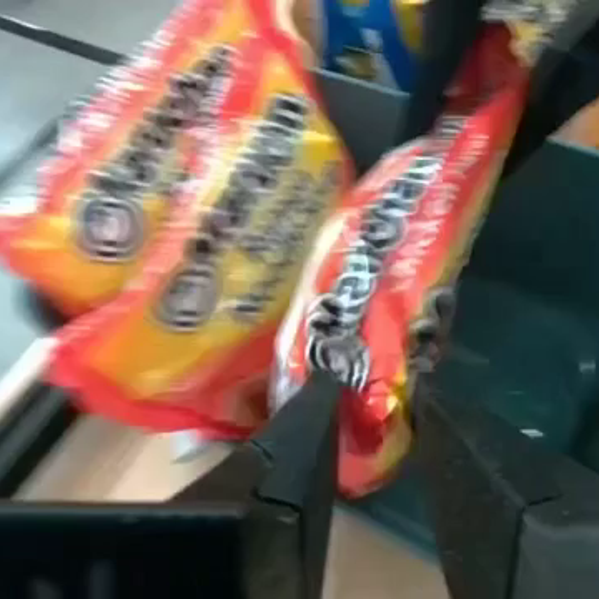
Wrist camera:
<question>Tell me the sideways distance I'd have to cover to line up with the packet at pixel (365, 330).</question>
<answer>Left 0.4 centimeters</answer>
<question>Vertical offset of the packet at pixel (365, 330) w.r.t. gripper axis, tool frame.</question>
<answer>Up 1.4 centimeters</answer>
